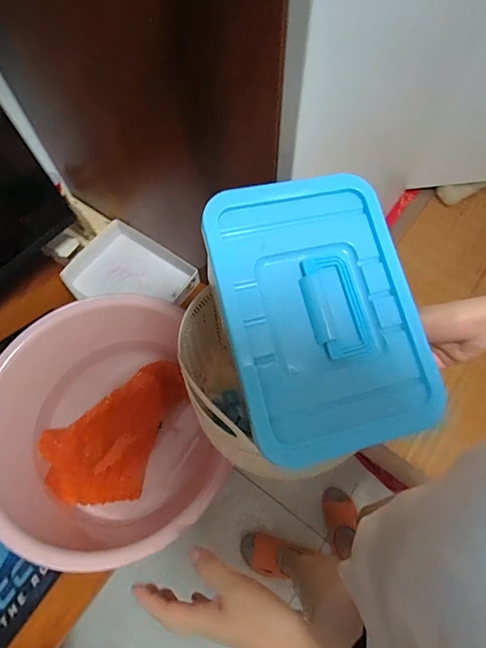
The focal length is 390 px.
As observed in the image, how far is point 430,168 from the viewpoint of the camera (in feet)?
4.425

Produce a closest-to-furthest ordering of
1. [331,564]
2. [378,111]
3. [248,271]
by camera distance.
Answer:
[248,271], [331,564], [378,111]

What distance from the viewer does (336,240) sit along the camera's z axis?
1.060 ft

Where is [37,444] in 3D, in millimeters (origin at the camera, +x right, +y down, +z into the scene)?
(-313, 183, 587)

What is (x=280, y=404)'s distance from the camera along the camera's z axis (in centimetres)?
28.5

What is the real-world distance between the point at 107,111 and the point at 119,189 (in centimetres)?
14.9

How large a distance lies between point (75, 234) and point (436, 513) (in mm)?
734

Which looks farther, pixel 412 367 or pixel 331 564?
pixel 331 564

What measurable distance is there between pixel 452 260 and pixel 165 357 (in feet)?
3.165

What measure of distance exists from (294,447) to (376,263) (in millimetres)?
165

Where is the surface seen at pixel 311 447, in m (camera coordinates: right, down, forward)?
(0.050, 0.089, 0.279)

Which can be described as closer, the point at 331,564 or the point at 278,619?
the point at 278,619

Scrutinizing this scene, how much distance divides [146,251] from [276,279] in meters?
0.523

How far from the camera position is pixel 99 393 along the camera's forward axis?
65.1 centimetres

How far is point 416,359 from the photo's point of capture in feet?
1.010

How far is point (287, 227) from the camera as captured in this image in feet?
1.043

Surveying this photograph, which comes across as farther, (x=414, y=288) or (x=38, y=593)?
(x=414, y=288)

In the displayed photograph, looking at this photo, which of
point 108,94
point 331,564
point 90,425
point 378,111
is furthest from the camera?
point 378,111

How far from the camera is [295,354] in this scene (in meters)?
0.298

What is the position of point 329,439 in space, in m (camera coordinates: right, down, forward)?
(0.064, 0.085, 0.283)

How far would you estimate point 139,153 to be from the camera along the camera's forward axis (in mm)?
583

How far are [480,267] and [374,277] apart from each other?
3.504ft

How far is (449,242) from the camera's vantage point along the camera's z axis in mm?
1199
